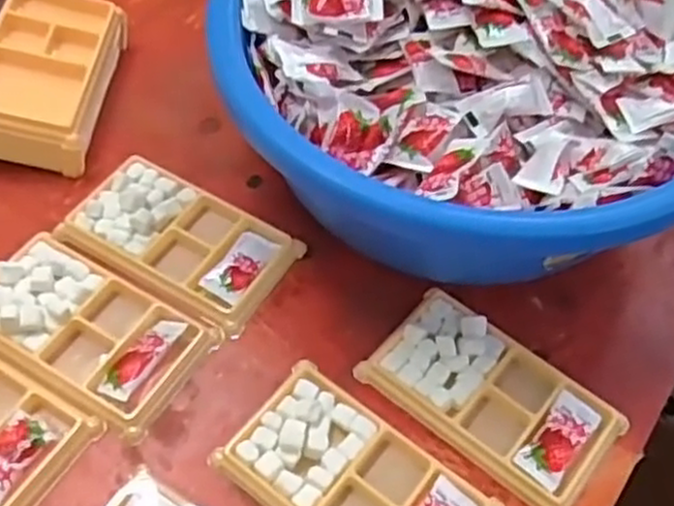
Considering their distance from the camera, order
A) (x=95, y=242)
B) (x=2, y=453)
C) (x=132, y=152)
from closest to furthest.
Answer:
(x=2, y=453) → (x=95, y=242) → (x=132, y=152)

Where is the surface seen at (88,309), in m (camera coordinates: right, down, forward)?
(-0.145, 0.033, 0.454)

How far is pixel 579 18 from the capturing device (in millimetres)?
461

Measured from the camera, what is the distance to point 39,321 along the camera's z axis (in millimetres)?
440

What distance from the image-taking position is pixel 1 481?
0.39 m

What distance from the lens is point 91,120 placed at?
0.55m

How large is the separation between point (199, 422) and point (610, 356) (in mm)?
248

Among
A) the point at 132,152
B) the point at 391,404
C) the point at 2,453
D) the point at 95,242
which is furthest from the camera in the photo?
the point at 132,152

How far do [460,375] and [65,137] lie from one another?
0.952 feet

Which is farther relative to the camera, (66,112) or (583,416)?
(66,112)

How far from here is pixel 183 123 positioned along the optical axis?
1.830 feet

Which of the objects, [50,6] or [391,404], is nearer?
[391,404]

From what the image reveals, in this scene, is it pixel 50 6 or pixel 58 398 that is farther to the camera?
pixel 50 6

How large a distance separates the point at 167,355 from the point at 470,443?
0.18m

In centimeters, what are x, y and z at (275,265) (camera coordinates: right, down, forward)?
(-3.8, 0.8, 48.3)

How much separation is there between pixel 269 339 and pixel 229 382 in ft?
0.12

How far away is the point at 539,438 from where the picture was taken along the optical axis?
41.7 centimetres

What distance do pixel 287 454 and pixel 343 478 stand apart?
32 mm

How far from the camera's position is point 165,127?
1.815ft

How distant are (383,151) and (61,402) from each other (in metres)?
0.22

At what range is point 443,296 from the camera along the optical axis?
0.47 metres

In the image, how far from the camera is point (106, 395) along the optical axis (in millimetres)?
425

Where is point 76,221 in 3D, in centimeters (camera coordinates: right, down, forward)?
(-16.5, -2.0, 49.0)
